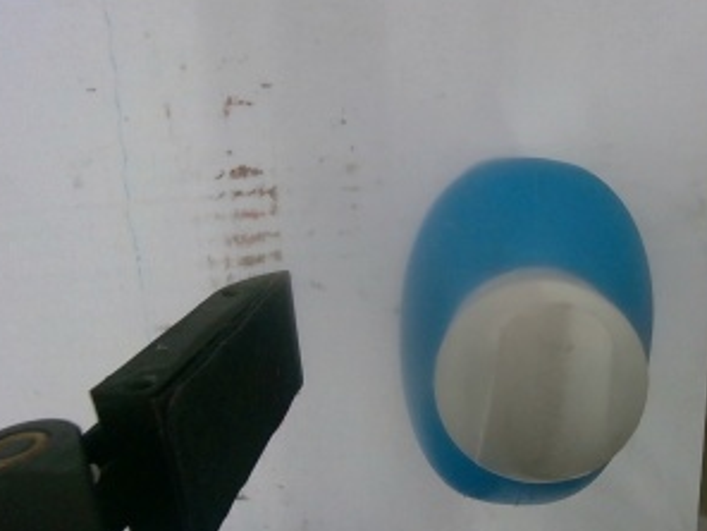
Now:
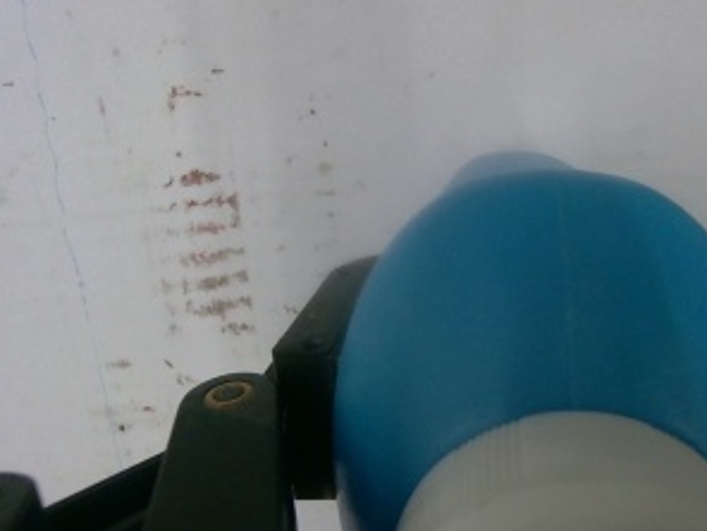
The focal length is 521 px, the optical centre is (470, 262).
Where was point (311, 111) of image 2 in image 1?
[342, 121]
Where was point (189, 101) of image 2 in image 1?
[241, 109]
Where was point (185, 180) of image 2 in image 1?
[233, 174]
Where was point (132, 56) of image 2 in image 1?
[196, 70]
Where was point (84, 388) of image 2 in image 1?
[133, 349]
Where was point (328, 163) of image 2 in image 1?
[354, 164]
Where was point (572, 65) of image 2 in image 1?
[555, 92]
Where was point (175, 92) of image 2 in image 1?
[230, 101]
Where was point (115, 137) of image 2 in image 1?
[177, 136]
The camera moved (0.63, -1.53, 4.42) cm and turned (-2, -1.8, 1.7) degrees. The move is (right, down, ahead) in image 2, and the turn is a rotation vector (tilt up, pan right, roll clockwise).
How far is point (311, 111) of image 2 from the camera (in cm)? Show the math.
Match in image 1: (342, 121)
Lens distortion: small
With the camera's turn undone = (342, 121) rotated by (2, 1.8, -1.7) degrees = (354, 106)
Disparity in x = 354 - 311 = 43 px
Pixels from centre = 354 - 470 = -116 px
Depth = (focal length * move right - pixels from centre * move ahead) / disparity = (521 * 0.63 - (-116) * 4.42) / 43 = (328.23 - (-512.72)) / 43 = 840.95 / 43 = 19.6 cm
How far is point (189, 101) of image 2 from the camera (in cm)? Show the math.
Match in image 1: (241, 109)
Lens distortion: small
With the camera's turn undone = (241, 109) rotated by (2, 1.8, -1.7) degrees = (253, 98)
Disparity in x = 253 - 189 = 64 px
Pixels from centre = 253 - 470 = -217 px
Depth = (focal length * move right - pixels from centre * move ahead) / disparity = (521 * 0.63 - (-217) * 4.42) / 64 = (328.23 - (-959.14)) / 64 = 1287.37 / 64 = 20.1 cm
